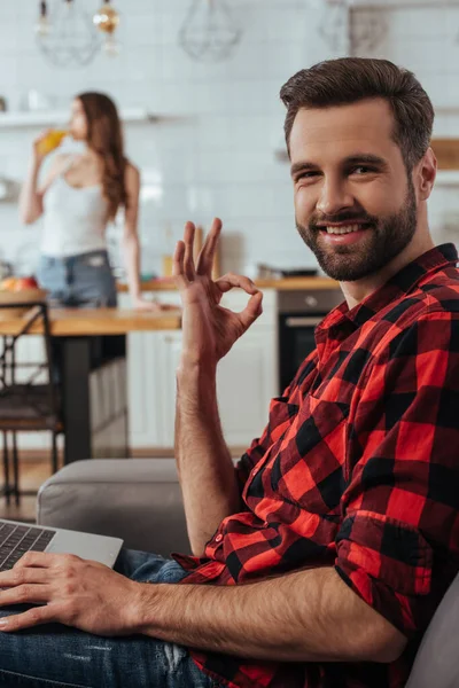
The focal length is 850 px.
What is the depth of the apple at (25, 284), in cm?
274.6
